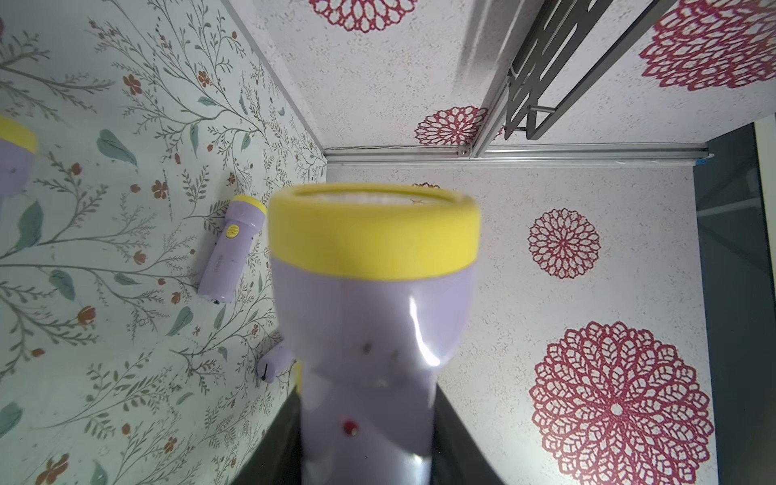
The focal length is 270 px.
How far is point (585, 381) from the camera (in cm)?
64.5
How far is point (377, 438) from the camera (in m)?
0.066
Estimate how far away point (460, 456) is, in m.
0.062
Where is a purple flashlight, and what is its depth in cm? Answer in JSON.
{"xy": [246, 213], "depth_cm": 32.1}
